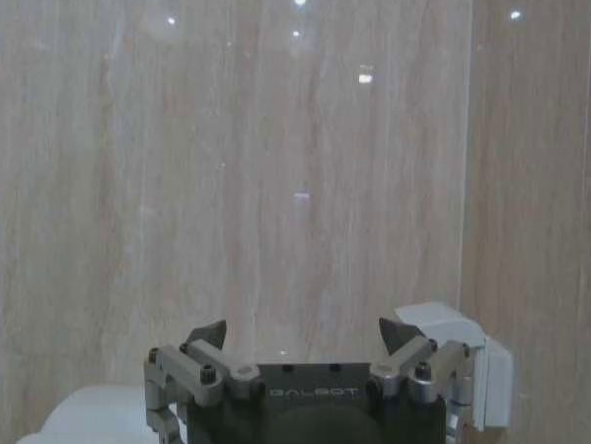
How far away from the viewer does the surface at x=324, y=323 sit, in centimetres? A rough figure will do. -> 51 centimetres
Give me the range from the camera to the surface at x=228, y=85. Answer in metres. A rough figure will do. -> 0.52 metres
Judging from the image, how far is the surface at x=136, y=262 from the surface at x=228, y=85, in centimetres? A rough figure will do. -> 26 centimetres
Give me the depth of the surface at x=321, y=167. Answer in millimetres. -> 525 millimetres
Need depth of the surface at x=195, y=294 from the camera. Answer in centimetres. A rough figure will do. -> 50 centimetres
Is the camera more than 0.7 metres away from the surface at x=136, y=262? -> no
